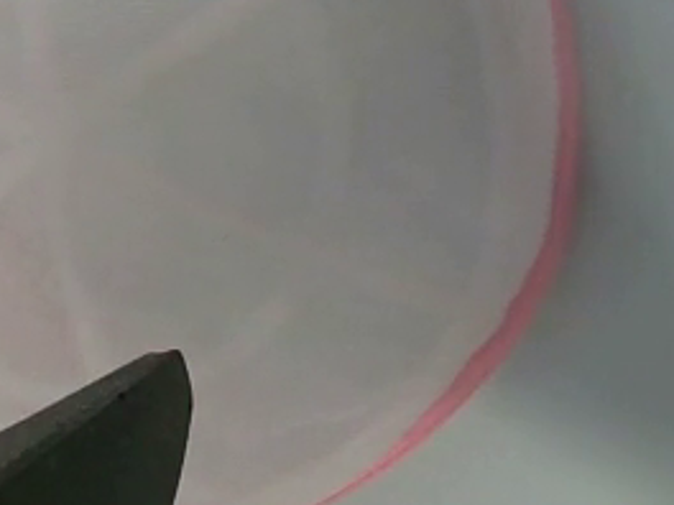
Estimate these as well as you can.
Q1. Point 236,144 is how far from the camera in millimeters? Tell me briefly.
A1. In this image, the depth of point 236,144 is roughly 202mm.

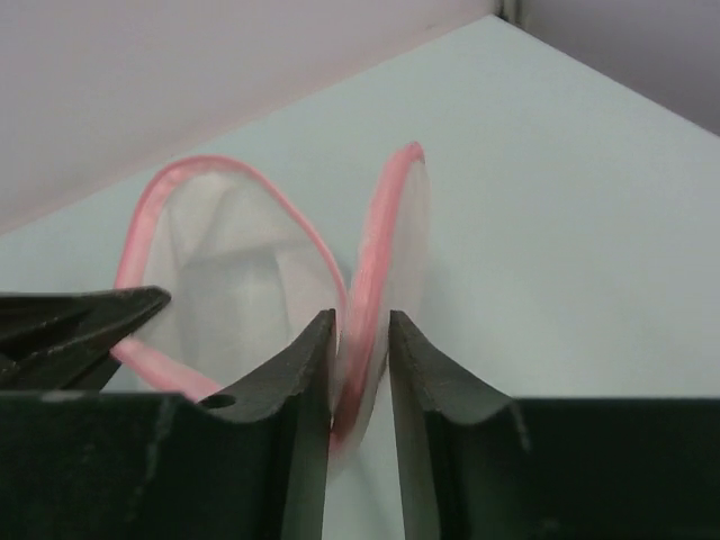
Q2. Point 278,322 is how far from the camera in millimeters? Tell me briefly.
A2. In this image, the depth of point 278,322 is roughly 332mm.

